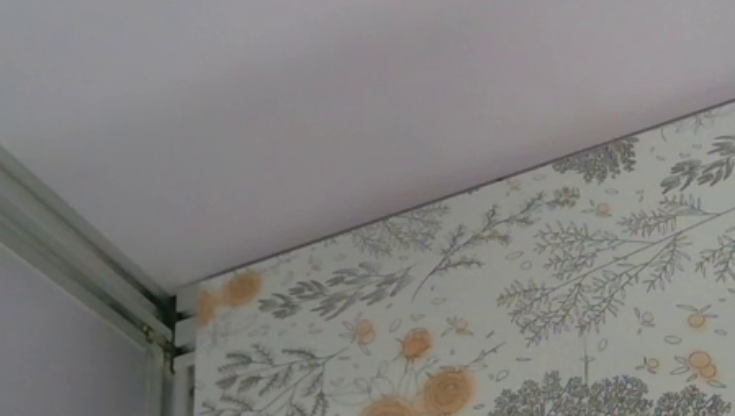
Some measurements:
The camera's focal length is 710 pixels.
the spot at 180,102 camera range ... 42.6 cm
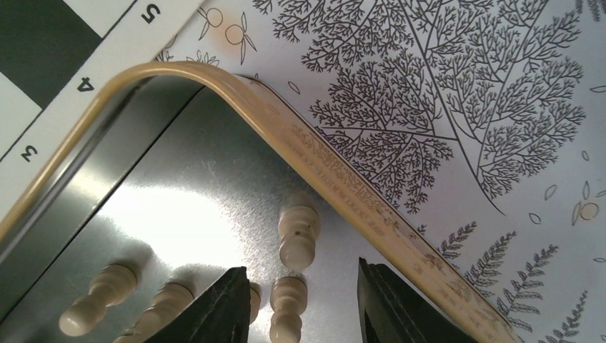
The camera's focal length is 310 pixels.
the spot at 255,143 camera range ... 11.6 cm
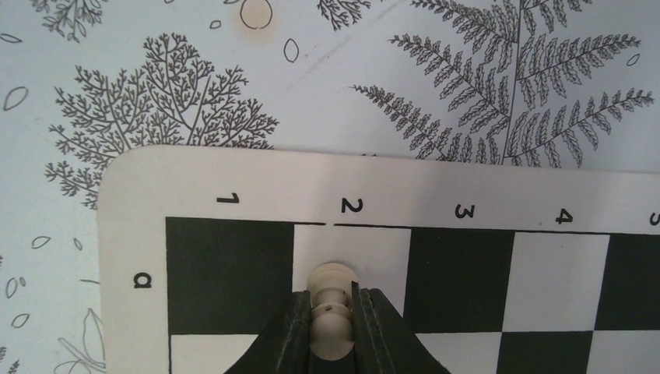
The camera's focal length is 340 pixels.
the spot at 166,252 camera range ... 9.8 cm
